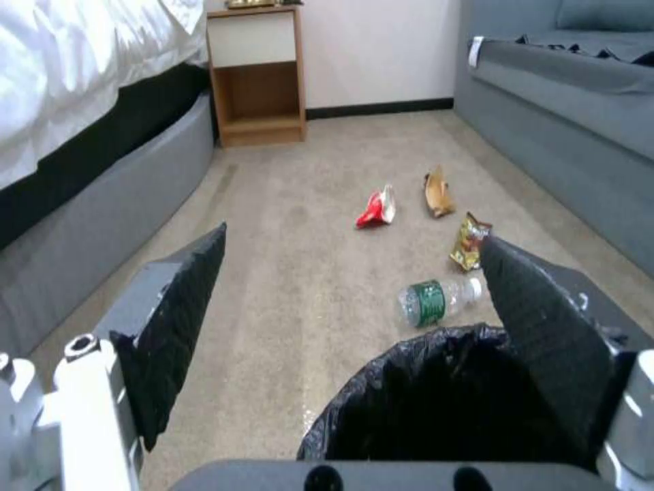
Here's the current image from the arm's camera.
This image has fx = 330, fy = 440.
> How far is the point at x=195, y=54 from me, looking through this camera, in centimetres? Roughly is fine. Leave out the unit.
139
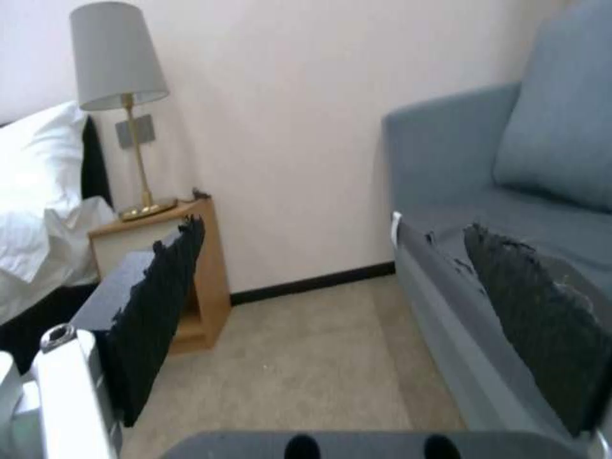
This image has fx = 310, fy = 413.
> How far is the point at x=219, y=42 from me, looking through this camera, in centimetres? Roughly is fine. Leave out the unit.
139
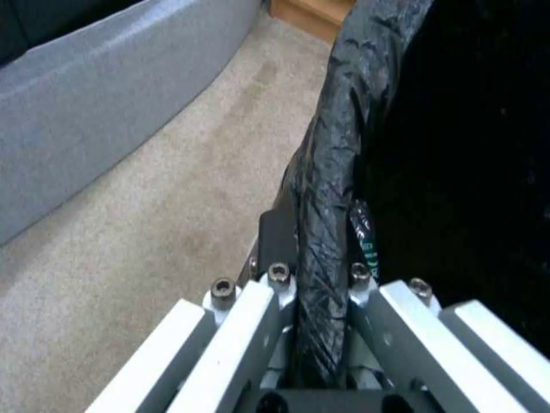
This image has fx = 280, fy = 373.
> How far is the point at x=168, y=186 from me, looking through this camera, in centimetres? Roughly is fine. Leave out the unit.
54
